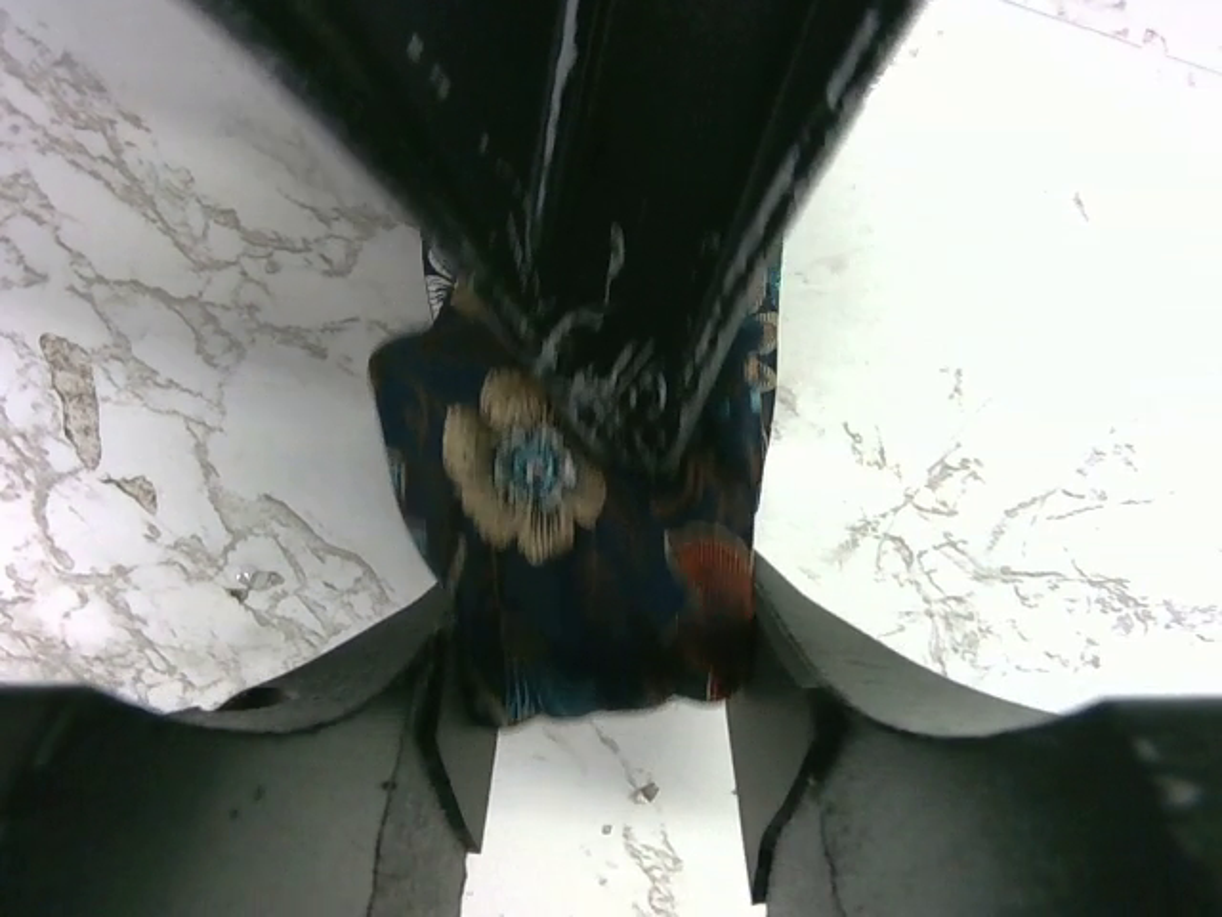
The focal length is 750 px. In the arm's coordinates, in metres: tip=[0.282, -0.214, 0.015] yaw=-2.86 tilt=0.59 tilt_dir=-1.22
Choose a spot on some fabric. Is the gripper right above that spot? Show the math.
Fabric: at (600, 583)
Spot straight below the gripper: (613, 554)
Gap right in the picture ≈ 0.000 m
Gap up in the picture ≈ 0.015 m (measured parallel to the ground, though from here the point appears below the landing spot)
Picture right, in the arm's axes = (cos(yaw), sin(yaw)) = (cos(-2.86), sin(-2.86)) = (-0.961, -0.278)
Picture up, in the arm's axes = (-sin(yaw), cos(yaw)) = (0.278, -0.961)
Move = gap right · picture right + gap up · picture up = 0.000 · (-0.961, -0.278) + 0.015 · (0.278, -0.961) = (0.004, -0.014) m
Target = tip + move = (0.282, -0.214) + (0.004, -0.014) = (0.286, -0.228) m
Distance to move = √(0.004² + (-0.014)²) = 0.015 m
Lined up (within 0.02 m)? 0.015 < 0.02, so yes
